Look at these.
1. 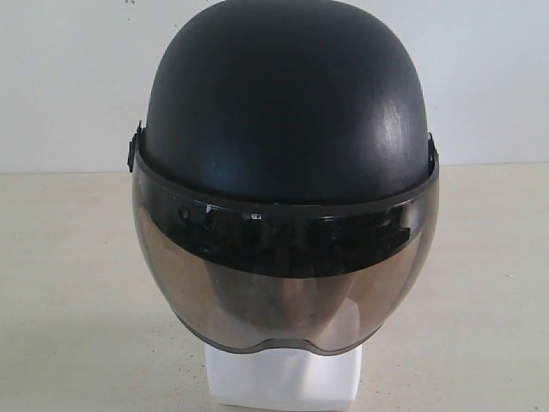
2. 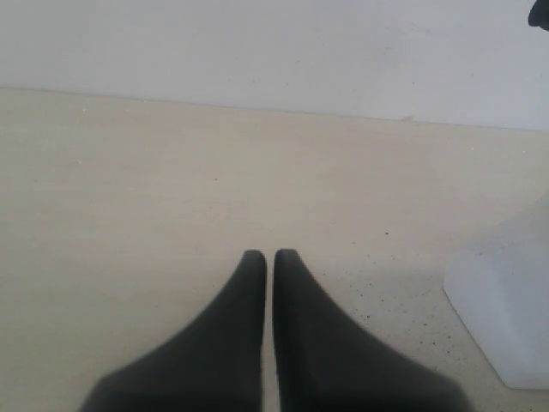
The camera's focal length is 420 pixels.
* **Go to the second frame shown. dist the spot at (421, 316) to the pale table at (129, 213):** 11 inches.
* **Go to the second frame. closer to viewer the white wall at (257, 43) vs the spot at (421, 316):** The spot at (421, 316).
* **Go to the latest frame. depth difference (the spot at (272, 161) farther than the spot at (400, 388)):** 20 inches.
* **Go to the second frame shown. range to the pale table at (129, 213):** 17 inches.
